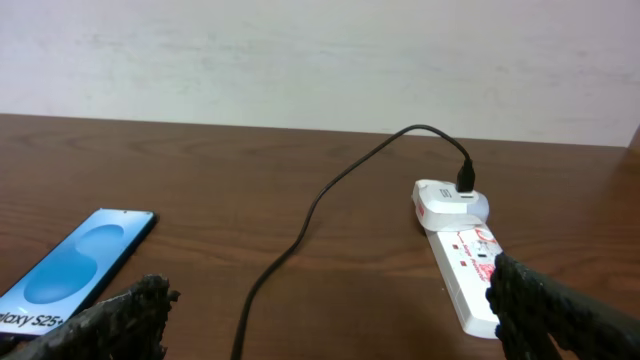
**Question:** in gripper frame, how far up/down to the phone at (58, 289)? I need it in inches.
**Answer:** down 5.1 in

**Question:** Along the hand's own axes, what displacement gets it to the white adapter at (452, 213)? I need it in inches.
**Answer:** right 5.2 in, down 3.7 in and forward 8.1 in

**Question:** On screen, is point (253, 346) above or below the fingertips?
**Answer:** below

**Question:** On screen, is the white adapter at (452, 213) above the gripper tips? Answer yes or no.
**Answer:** yes

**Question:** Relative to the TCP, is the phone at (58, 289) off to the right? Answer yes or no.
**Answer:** no

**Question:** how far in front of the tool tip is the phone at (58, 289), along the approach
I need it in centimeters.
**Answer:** 13.7 cm

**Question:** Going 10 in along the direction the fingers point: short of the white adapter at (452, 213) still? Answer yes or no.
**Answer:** no

